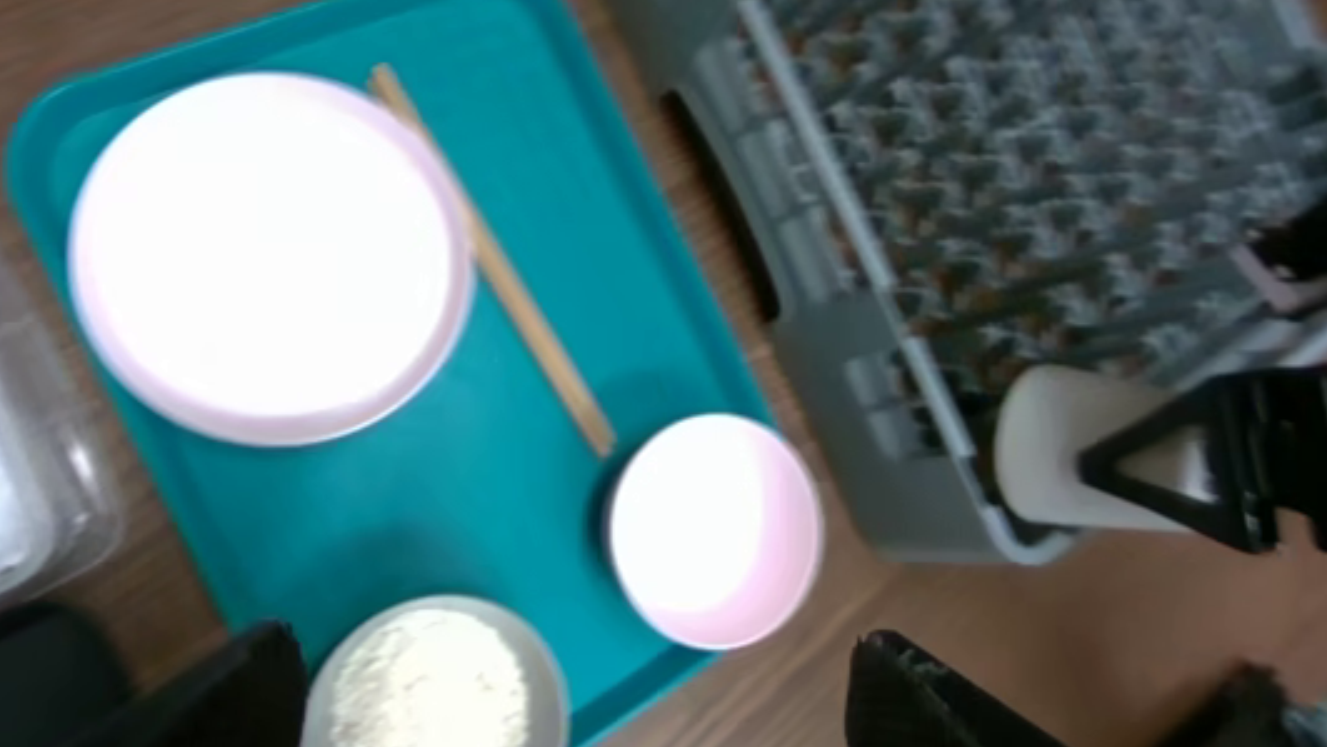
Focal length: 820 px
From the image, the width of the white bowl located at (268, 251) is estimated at 189mm.
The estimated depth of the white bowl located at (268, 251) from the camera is 414mm.
